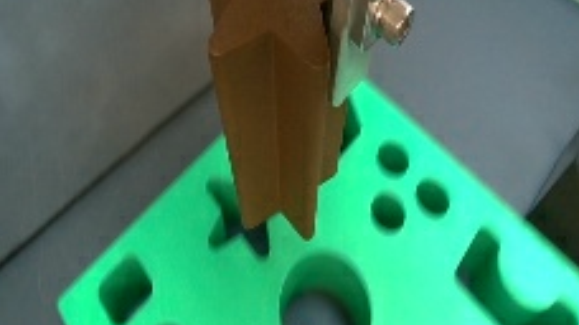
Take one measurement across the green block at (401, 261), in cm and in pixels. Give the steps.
True size ≈ 29.1 cm
Edges: (97, 261), (567, 261)
Size in pixels = 567 - 97 = 470 px
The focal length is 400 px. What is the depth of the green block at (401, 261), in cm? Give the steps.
Depth = focal length · true size / size in pixels = 400 · 29.1 / 470 = 24.8 cm
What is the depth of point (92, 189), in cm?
32.4
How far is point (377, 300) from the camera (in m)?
0.234
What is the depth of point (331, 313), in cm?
27.6
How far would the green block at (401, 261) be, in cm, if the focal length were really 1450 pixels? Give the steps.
Depth = focal length · true size / size in pixels = 1450 · 29.1 / 470 = 89.8 cm
